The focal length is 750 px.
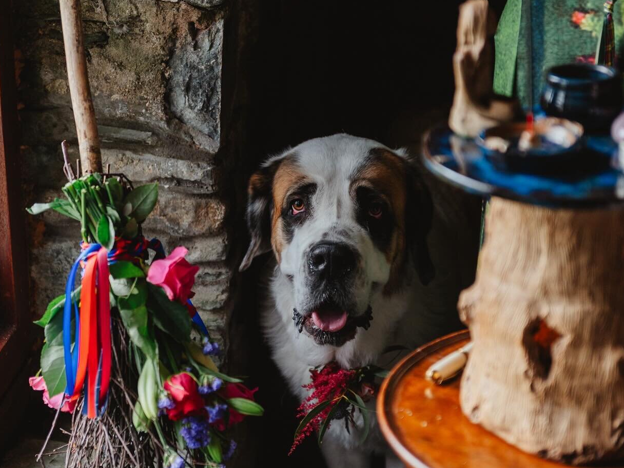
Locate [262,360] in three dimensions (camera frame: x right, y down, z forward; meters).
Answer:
(-0.13, 0.34, 2.02)

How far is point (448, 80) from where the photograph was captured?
8.00 ft

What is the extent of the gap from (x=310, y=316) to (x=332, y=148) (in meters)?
0.40

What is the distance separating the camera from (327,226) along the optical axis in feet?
5.10

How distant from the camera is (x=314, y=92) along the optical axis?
2.29 metres

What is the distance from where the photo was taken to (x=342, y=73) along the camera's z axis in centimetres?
240

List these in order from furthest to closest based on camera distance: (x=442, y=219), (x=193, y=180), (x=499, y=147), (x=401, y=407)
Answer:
(x=442, y=219) → (x=193, y=180) → (x=401, y=407) → (x=499, y=147)

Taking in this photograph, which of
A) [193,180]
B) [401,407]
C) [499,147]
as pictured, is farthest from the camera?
[193,180]

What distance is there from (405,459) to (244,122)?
3.48 feet

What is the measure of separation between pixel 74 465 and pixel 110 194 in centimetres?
47

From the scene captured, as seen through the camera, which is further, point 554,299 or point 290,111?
point 290,111

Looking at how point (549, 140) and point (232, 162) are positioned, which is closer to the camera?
point (549, 140)

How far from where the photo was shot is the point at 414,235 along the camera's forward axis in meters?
1.75

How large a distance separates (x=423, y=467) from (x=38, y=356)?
3.49ft

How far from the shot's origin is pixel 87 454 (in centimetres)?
126

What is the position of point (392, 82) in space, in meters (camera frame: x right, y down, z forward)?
(0.26, -0.49, 2.45)

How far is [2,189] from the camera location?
57.9 inches

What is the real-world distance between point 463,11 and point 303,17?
136 cm

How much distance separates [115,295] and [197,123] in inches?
17.0

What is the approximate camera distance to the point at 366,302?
5.14 feet

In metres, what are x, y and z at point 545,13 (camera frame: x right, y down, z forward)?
(0.34, -0.33, 1.11)

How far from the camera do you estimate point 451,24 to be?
7.95ft

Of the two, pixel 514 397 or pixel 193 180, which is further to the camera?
pixel 193 180
